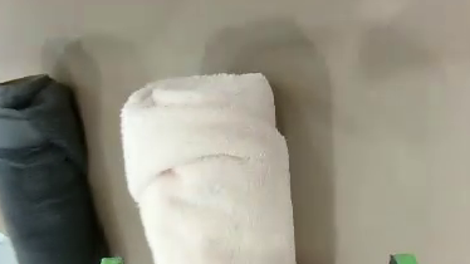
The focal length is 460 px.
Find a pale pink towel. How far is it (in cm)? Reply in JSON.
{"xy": [223, 221], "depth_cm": 20.2}
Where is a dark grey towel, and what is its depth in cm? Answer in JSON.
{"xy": [38, 185], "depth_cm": 30.5}
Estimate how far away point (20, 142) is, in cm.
28.8
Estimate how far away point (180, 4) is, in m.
0.256
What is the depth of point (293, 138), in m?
0.244
